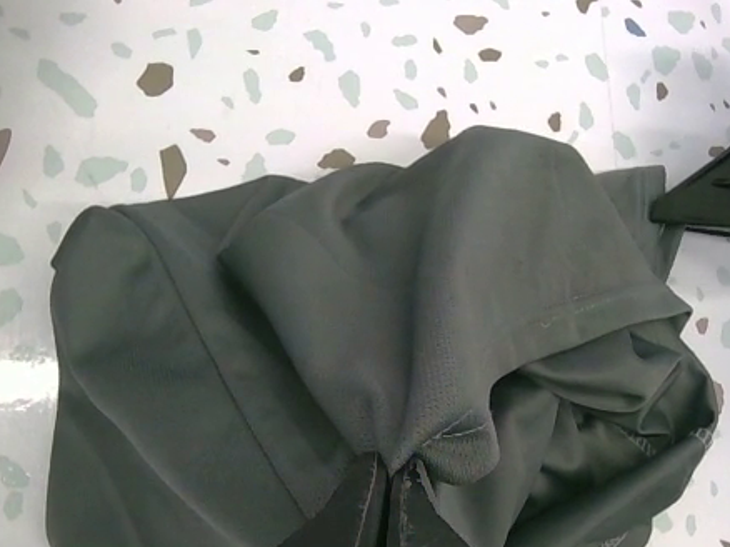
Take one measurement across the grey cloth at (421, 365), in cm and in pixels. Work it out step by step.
Physical size: about 28.2 cm
Opposite edges: (59, 357), (705, 372)
Size in the image = sqrt((705 - 59)^2 + (372 - 357)^2) = 646 px
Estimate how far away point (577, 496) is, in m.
0.30
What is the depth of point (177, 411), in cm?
24.4
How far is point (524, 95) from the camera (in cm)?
36.7
